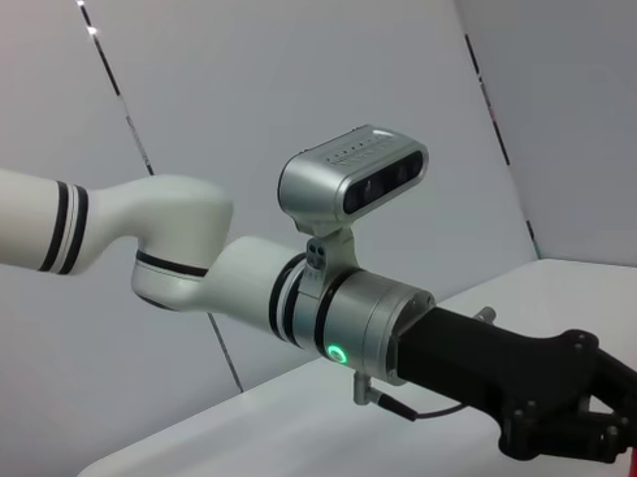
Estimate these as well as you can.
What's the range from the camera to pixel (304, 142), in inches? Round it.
36 inches.
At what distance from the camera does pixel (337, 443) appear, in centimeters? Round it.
About 66 centimeters.
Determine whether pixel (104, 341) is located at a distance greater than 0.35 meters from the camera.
yes
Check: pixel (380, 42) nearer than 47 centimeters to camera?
no
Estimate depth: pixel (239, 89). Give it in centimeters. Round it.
I'd estimate 88 centimeters.
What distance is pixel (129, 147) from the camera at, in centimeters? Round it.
Maybe 85 centimeters.
